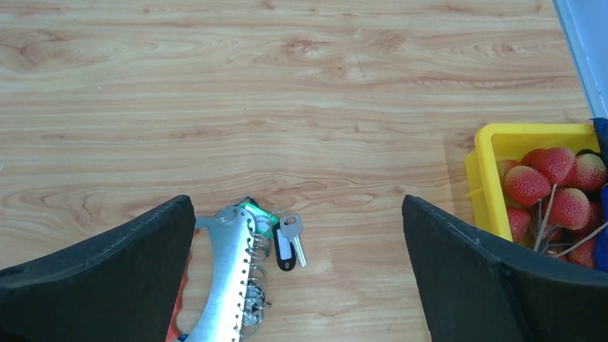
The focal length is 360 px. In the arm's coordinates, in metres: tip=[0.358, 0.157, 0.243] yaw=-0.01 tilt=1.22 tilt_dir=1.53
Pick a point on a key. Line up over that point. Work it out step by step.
Key: at (290, 222)
Where the gripper would land: (278, 253)
Gap right in the image ≈ 0.011 m
Gap up in the image ≈ 0.031 m
Image right, in the arm's axes = (cos(yaw), sin(yaw)) = (cos(-0.01), sin(-0.01)) = (1.000, -0.010)
Image up, in the arm's axes = (-sin(yaw), cos(yaw)) = (0.010, 1.000)
Move = gap right · image right + gap up · image up = 0.011 · (1.000, -0.010) + 0.031 · (0.010, 1.000) = (0.011, 0.031) m
Target = tip + move = (0.358, 0.157) + (0.011, 0.031) = (0.369, 0.188) m
Length of the move = √(0.011² + 0.031²) = 0.033 m
Already lined up (within 0.02 m)? 0.033 ≥ 0.02, so no
